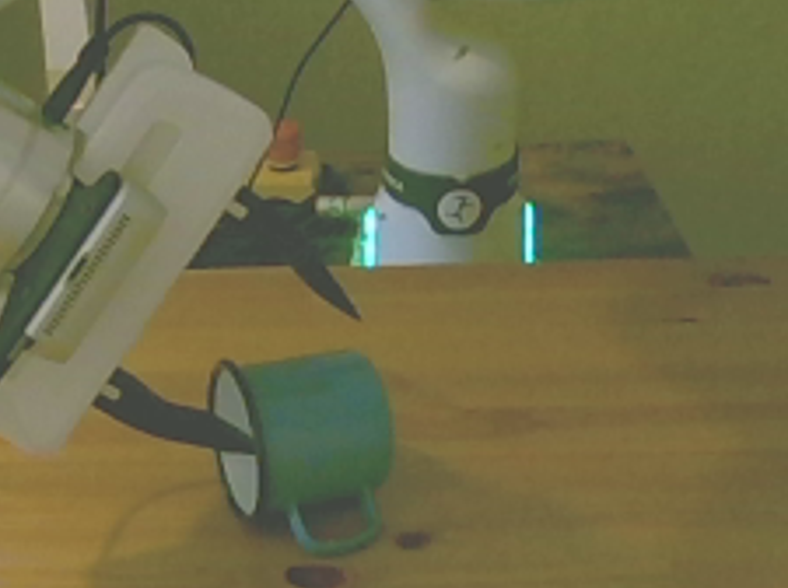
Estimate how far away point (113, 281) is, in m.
0.644
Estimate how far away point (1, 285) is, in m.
0.624
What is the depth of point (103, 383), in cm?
67.0
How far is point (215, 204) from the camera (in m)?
0.644
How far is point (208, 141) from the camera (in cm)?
63.1
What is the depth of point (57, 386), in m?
0.656
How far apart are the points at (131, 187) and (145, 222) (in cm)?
1.8
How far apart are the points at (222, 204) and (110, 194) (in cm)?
5.6
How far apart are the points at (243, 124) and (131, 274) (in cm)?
8.8
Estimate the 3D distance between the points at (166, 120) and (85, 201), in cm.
5.2
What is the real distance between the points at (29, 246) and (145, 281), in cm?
6.2
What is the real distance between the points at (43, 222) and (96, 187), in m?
0.032
